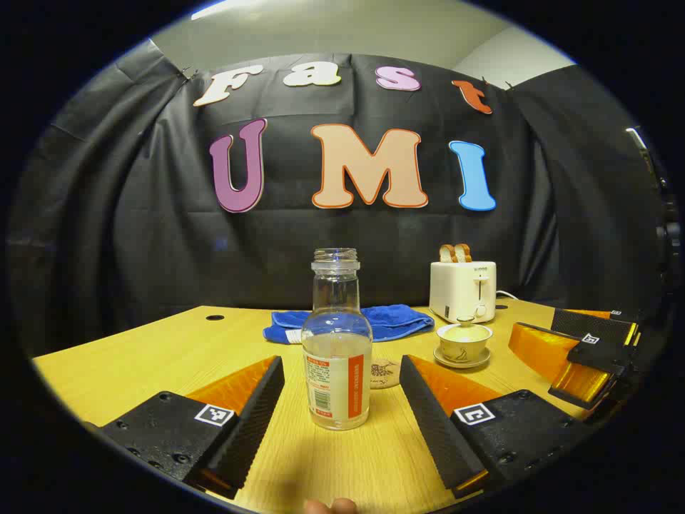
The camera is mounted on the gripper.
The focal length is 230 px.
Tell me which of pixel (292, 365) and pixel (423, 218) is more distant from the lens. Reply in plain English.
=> pixel (423, 218)
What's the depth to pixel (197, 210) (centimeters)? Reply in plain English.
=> 59.5cm from the camera.
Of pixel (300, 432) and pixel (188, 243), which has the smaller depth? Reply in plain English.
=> Closer: pixel (300, 432)
